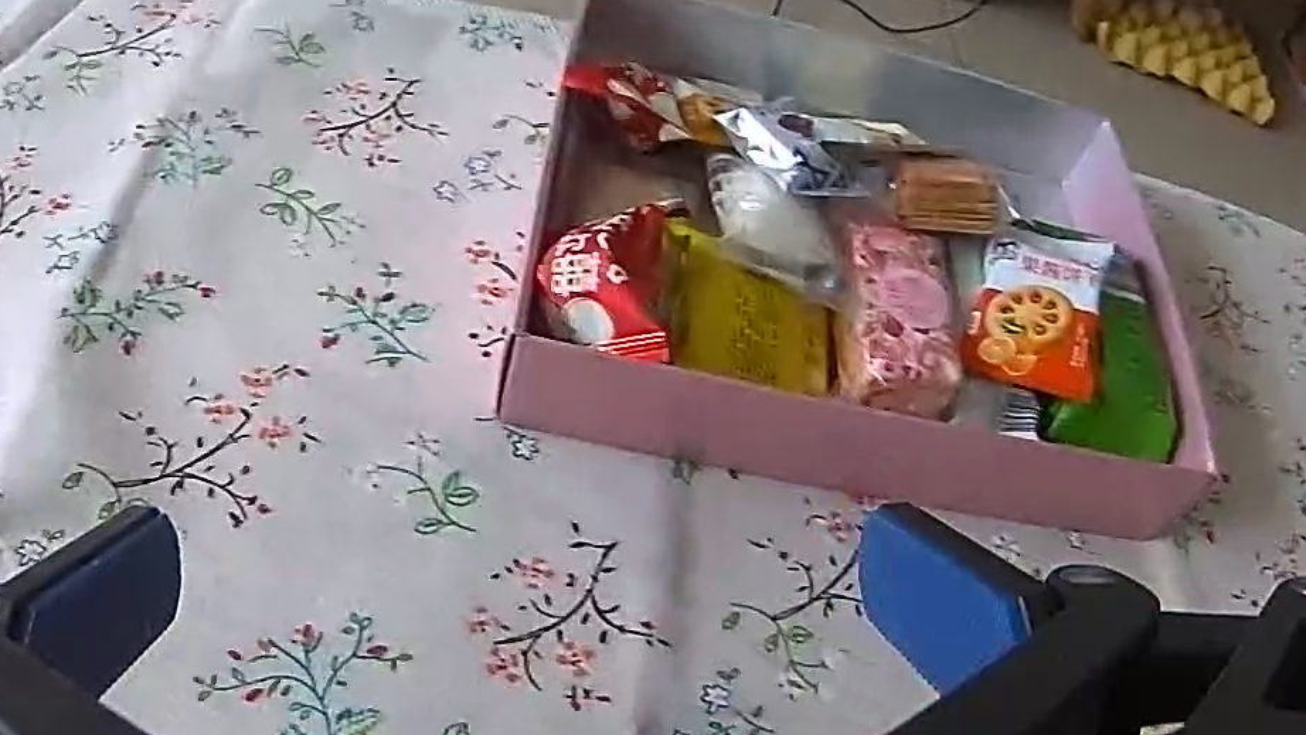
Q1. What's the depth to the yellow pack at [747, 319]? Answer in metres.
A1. 0.325 m.

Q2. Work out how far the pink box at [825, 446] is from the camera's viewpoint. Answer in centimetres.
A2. The camera is 30.6 cm from the pink box at [825, 446].

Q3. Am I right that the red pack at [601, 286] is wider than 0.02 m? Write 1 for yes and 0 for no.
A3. 1

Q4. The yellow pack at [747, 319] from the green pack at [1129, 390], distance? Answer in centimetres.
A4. approx 13.9 cm

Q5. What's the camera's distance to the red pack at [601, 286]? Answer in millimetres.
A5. It's 298 mm away.

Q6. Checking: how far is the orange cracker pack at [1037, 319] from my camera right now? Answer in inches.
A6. 12.8 in, roughly.

